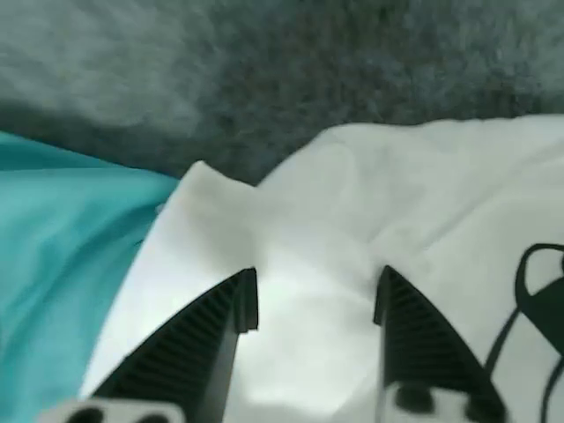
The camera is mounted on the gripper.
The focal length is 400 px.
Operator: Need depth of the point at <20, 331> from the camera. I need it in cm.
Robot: About 13.8 cm.
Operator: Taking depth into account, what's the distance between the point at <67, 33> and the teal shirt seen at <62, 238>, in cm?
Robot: Straight line: 8.2 cm.
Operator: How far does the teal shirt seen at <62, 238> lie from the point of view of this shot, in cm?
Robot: Estimated at 14.5 cm.
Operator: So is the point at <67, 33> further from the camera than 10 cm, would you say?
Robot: Yes.
